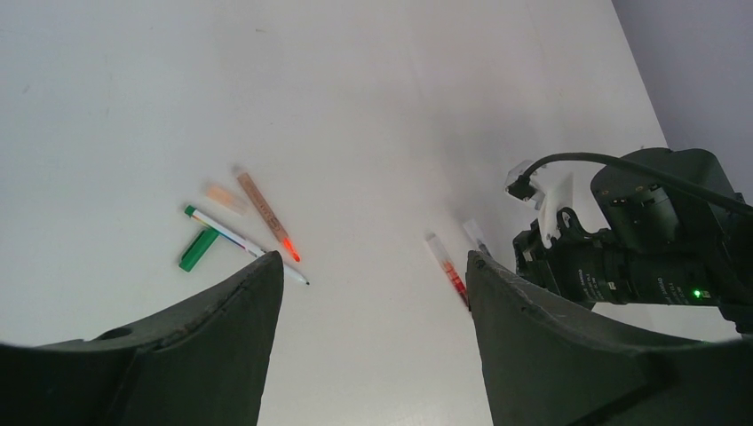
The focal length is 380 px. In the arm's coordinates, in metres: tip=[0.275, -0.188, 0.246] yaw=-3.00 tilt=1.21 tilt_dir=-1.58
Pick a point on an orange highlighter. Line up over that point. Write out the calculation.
Orange highlighter: at (259, 203)
Spot straight below the gripper: (286, 303)
Gap right in the picture ~ -0.032 m
Gap up in the picture ~ 0.093 m
Picture right, in the arm's axes = (cos(yaw), sin(yaw)) = (cos(-3.00), sin(-3.00)) = (-0.990, -0.141)
Picture up, in the arm's axes = (-sin(yaw), cos(yaw)) = (0.141, -0.990)
Move = gap right * picture right + gap up * picture up = -0.032 * (-0.990, -0.141) + 0.093 * (0.141, -0.990) = (0.045, -0.088) m
Goal = tip + move = (0.275, -0.188) + (0.045, -0.088) = (0.320, -0.276) m
Length of the move = sqrt(0.045**2 + (-0.088)**2) = 0.099 m
Lined up to begin with (within 0.02 m)? 0.099 >= 0.02, so no
